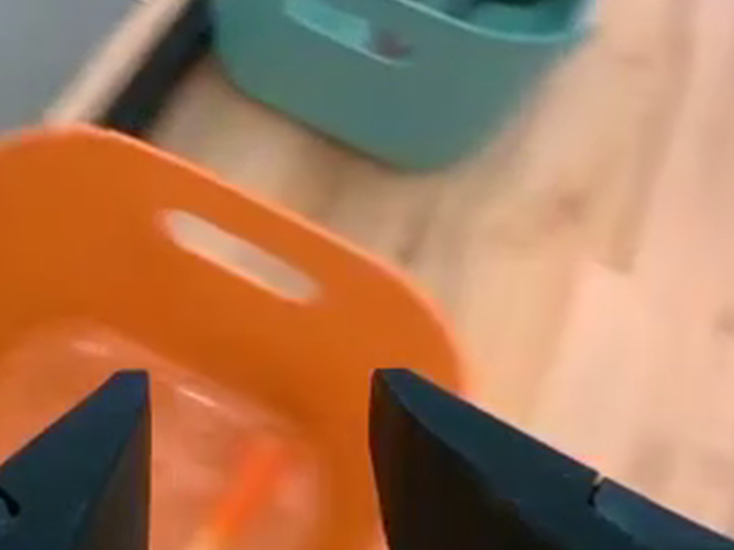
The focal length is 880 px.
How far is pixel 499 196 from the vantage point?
47.3cm

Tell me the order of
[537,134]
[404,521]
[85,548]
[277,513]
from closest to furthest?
[85,548]
[404,521]
[277,513]
[537,134]

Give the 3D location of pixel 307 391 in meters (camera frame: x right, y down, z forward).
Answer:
(-0.025, 0.046, 0.354)

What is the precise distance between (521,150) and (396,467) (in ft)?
1.347

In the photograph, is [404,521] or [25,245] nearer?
[404,521]

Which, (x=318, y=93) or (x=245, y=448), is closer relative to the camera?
(x=245, y=448)

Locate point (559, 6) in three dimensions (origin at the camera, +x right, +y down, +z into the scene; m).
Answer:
(0.102, -0.147, 0.509)

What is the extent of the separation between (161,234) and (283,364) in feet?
0.239

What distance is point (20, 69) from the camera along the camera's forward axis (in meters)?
1.391

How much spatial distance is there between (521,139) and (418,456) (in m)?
0.420

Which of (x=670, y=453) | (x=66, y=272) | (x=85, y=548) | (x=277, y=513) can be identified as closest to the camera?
(x=85, y=548)

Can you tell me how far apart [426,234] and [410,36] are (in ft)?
0.367

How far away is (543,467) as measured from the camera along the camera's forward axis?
0.272ft

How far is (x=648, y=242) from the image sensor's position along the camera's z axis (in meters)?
0.482

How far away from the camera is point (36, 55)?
1416mm

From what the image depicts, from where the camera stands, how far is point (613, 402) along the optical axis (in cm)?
42.9

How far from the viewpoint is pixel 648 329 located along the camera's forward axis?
455 mm

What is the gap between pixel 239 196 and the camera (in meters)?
0.291

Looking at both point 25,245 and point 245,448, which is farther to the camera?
point 245,448

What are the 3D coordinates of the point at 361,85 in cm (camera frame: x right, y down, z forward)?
(-0.4, -8.7, 41.1)

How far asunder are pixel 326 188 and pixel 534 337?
0.122 metres

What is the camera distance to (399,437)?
0.323ft

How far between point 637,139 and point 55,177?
1.110ft
